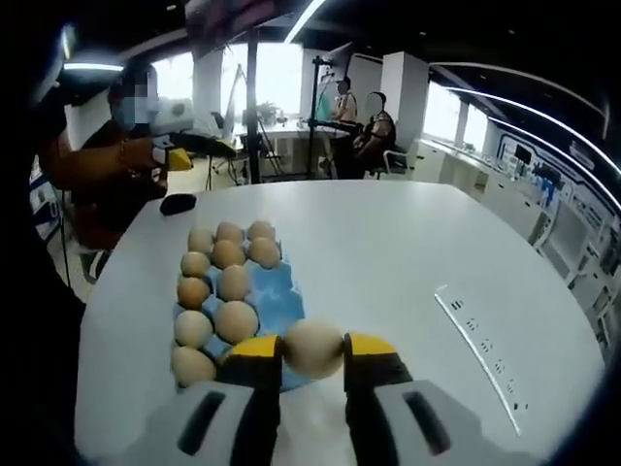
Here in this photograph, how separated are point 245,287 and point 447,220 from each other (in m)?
0.511

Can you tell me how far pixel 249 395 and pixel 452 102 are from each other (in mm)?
6700

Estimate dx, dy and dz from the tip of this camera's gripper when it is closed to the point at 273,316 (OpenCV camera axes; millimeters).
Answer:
(-52, 23, 68)

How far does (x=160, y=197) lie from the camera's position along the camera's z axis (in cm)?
80.1

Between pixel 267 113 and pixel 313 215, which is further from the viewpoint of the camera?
pixel 267 113

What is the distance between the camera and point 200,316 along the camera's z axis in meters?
0.162

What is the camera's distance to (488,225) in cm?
47.6

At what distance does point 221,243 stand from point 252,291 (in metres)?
0.082

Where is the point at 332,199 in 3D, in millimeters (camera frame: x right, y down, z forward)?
(46, -97, 491)

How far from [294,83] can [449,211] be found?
4.130 m

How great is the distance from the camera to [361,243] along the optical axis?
1.156 ft

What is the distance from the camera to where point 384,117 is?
1.601 m

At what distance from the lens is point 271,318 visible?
7.52 inches

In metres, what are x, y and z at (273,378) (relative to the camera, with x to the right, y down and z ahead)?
(-0.015, 0.052, 0.062)

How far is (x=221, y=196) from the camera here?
47.6cm

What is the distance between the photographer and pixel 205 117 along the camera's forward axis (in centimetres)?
312.9

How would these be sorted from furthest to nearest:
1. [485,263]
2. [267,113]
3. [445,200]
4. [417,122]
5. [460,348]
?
[417,122] > [267,113] > [445,200] > [485,263] > [460,348]

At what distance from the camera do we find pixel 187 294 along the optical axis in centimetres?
17.9

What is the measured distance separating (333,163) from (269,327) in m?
1.979

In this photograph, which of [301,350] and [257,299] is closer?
[301,350]

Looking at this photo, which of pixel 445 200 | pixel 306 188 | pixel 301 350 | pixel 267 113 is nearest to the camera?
pixel 301 350

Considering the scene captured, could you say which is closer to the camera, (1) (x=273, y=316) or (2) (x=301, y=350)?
(2) (x=301, y=350)

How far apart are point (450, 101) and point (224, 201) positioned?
6433 millimetres

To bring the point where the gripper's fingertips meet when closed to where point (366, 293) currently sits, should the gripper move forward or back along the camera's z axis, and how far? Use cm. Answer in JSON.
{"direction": "forward", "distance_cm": 13.3}

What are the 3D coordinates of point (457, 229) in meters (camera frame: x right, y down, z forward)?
(0.368, -0.024, 0.428)

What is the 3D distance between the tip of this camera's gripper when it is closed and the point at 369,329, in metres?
0.114

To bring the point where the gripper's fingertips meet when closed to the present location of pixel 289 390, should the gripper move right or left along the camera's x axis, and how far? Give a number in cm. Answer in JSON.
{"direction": "left", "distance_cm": 3.0}
